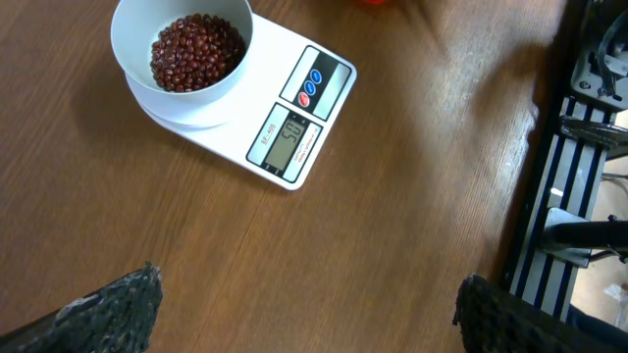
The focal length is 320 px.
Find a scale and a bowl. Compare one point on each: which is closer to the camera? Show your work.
Scale: pixel (273, 116), depth ≈ 32.5 cm
Bowl: pixel (142, 16), depth ≈ 28.9 cm
Compare the depths: 28.9 < 32.5
Answer: bowl
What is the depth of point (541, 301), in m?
0.311
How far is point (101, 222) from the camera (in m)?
0.321
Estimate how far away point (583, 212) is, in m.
0.333
